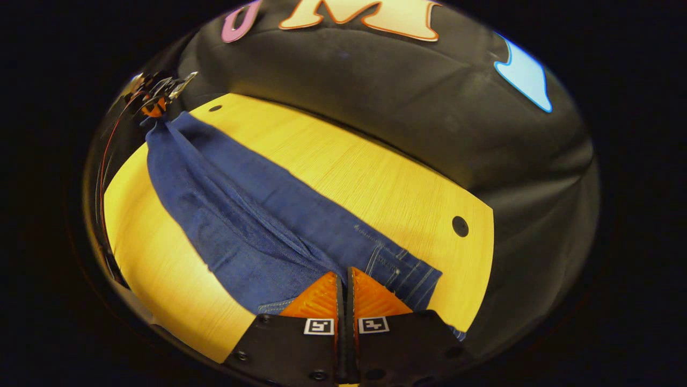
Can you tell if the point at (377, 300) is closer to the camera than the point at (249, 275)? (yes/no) yes
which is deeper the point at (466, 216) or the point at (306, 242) point at (466, 216)
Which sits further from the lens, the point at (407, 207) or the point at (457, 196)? point at (457, 196)
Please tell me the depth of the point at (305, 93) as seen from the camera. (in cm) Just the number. 35.7
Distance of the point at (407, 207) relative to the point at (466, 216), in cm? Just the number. 18.2
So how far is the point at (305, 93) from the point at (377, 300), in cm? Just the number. 47.9
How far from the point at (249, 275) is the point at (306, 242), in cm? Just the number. 10.0
